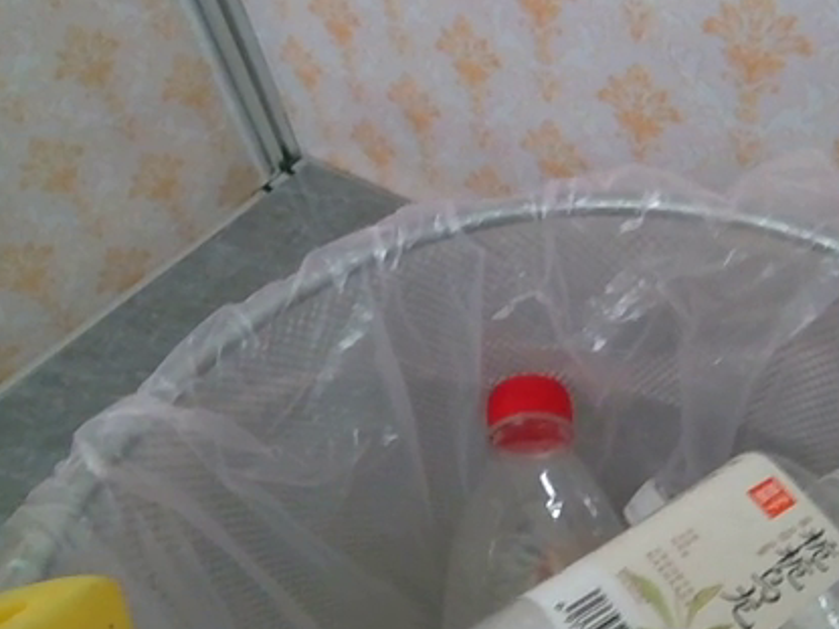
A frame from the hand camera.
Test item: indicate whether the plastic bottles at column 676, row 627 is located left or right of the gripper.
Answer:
right
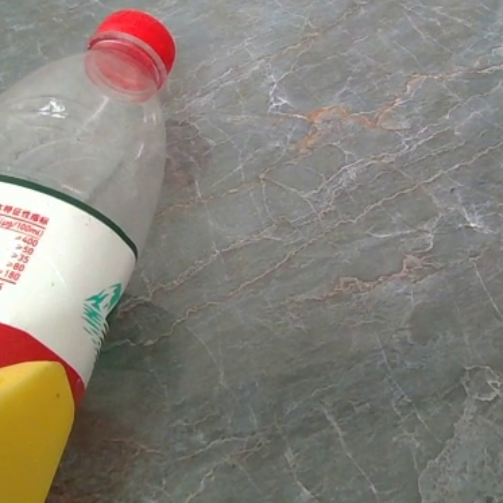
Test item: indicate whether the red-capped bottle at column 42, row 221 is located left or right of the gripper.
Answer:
left
